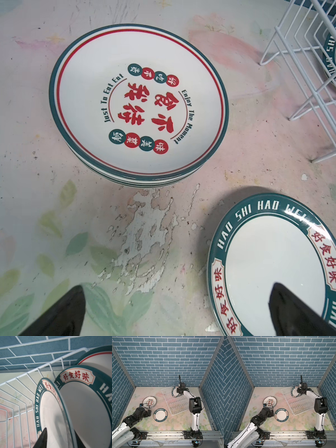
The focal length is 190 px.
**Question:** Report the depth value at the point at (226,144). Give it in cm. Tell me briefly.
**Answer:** About 27.9 cm.

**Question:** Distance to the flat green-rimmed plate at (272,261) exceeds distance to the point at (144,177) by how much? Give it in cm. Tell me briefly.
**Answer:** Roughly 3.5 cm.

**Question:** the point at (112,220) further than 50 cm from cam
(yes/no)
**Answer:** no

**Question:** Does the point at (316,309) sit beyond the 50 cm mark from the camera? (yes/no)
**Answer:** no

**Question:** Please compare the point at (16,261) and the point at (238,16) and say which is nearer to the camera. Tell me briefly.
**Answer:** The closer one is the point at (16,261).

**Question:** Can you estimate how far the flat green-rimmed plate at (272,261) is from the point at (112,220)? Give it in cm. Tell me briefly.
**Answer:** Approximately 20.3 cm.

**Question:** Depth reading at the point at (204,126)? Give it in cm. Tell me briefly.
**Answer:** Maybe 23.7 cm.

